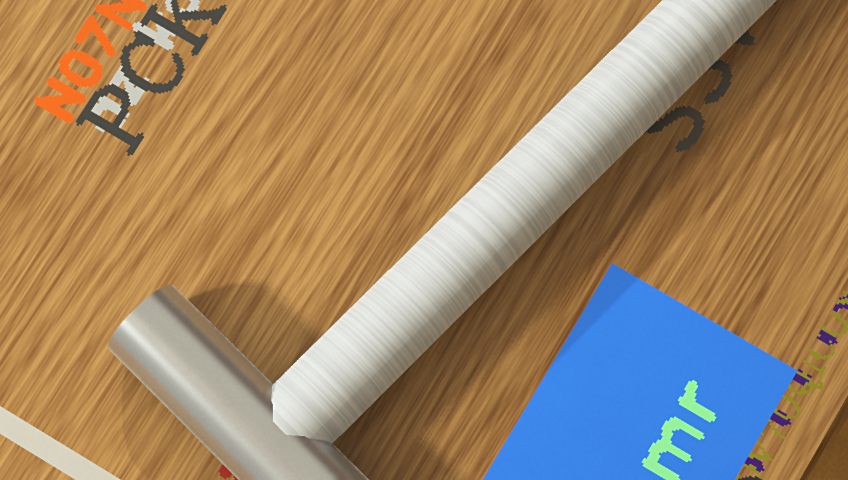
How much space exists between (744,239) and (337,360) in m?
0.132

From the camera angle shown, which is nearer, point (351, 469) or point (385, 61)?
point (351, 469)

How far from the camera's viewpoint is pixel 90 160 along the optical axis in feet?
2.424

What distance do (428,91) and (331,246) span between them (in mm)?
57

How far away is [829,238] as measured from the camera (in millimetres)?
732

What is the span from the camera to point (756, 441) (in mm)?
718

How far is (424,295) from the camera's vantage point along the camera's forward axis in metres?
0.703

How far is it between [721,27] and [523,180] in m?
0.077

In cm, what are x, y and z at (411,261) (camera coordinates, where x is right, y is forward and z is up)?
(-0.4, 70.8, -0.6)

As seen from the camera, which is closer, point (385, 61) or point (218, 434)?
point (218, 434)

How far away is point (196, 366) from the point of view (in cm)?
69.8

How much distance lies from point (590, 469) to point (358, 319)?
8.4cm

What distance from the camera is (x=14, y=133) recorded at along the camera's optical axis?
2.430 ft

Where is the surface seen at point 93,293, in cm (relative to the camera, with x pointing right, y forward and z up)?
(-10.0, 73.0, -1.6)

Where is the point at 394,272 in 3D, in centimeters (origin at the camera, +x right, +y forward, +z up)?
(-0.9, 70.9, -1.0)

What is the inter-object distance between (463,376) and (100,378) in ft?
0.359

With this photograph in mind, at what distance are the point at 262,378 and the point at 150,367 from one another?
0.108 feet

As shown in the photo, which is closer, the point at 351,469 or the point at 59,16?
the point at 351,469

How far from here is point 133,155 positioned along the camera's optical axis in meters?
0.739

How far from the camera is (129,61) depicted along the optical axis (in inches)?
29.35

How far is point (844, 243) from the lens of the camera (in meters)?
0.731
